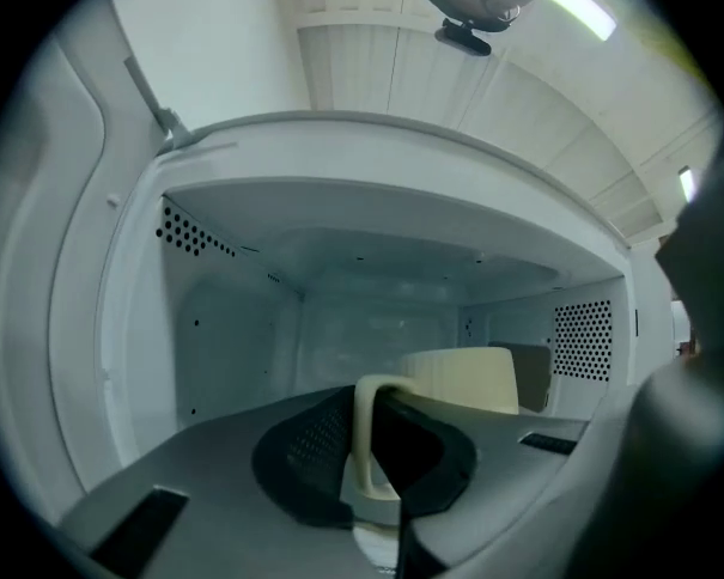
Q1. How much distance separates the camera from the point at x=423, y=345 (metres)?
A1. 0.295

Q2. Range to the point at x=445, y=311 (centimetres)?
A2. 30.3

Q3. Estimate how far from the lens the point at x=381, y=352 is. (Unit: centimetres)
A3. 28.9

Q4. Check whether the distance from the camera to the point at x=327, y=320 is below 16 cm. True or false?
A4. False.

